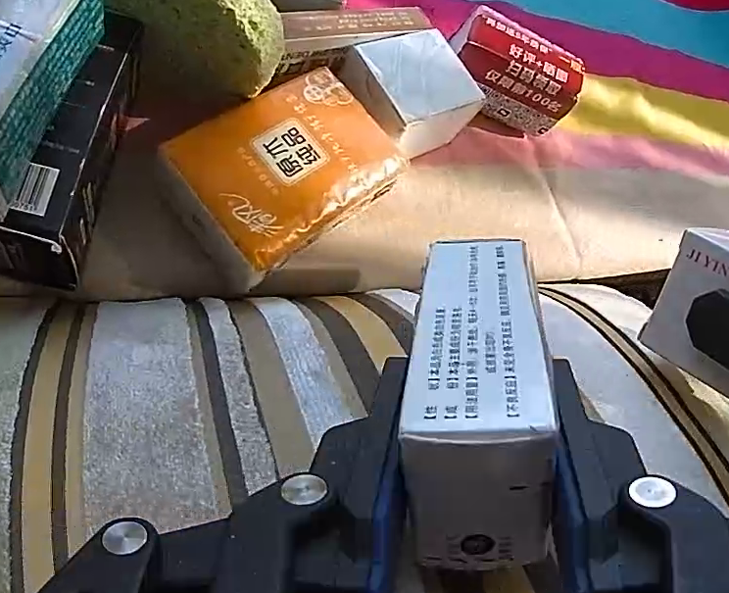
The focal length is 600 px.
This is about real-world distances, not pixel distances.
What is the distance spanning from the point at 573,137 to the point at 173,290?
8.14 inches

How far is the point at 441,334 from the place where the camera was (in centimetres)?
11.3

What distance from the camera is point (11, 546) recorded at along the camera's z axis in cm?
9.3

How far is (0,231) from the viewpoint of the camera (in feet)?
0.46

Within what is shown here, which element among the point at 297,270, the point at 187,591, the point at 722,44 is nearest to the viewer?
the point at 187,591

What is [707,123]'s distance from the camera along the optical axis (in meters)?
0.35

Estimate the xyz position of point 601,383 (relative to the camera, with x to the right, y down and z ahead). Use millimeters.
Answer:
(66, 26, 161)

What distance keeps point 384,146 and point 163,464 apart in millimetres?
134

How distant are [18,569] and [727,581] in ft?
0.37

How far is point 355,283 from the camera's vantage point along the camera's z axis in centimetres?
21.6

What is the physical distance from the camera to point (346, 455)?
0.306ft

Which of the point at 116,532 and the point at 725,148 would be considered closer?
the point at 116,532

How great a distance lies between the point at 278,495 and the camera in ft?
0.27

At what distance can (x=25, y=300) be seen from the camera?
0.17 metres

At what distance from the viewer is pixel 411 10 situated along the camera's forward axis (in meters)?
0.23

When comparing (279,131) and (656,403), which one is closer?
(656,403)

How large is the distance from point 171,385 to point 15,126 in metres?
0.07

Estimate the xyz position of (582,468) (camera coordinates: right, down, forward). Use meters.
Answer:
(0.031, 0.026, 0.083)

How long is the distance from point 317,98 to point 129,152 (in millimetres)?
70

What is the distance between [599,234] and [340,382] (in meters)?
0.17

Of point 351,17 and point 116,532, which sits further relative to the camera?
point 351,17

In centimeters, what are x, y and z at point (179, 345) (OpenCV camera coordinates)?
(-4.7, 1.3, 14.9)

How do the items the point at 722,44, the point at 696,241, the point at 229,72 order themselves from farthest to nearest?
the point at 722,44
the point at 229,72
the point at 696,241
